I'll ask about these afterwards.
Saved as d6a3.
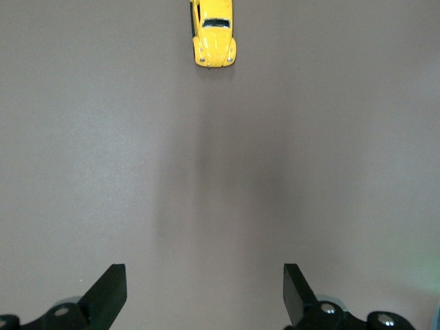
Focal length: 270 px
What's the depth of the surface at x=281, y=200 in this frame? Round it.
0.35 meters
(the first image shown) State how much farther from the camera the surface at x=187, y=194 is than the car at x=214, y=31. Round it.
0.04 meters
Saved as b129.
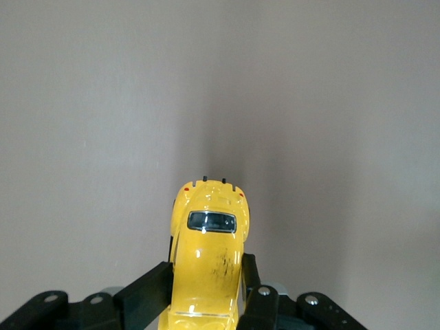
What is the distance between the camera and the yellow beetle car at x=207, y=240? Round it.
0.14 meters
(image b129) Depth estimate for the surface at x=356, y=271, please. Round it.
0.43 meters
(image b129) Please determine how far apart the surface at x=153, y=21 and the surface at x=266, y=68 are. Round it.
0.16 meters
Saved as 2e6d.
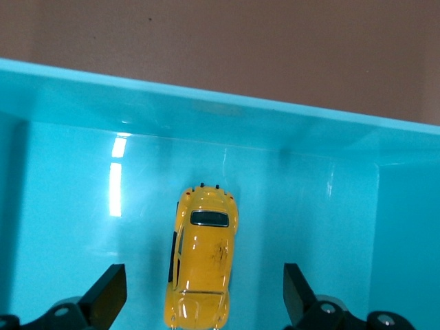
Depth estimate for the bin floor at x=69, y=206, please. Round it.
0.20 meters
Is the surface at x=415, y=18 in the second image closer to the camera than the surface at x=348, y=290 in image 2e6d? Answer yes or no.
no
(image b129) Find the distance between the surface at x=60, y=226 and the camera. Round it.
0.35 meters
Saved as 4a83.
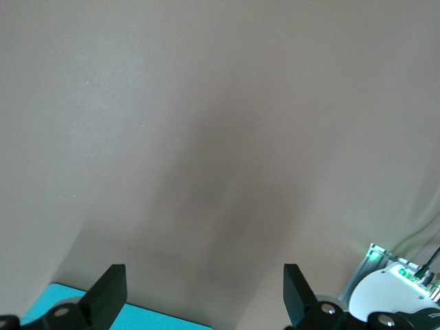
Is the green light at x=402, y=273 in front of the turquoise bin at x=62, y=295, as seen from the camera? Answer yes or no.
no
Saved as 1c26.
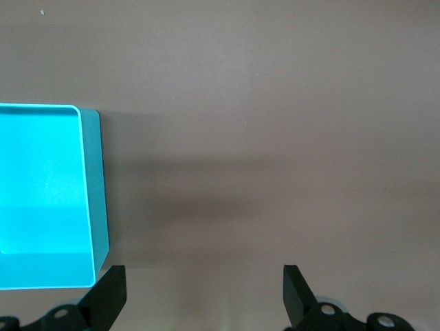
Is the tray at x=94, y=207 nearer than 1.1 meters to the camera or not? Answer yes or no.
yes
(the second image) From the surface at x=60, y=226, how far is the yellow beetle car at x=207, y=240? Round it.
0.29 meters
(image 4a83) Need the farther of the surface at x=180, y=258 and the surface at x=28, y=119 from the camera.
the surface at x=180, y=258
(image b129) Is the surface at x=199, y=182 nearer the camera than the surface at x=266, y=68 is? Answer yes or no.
yes
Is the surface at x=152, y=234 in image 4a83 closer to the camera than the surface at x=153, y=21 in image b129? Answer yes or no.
no
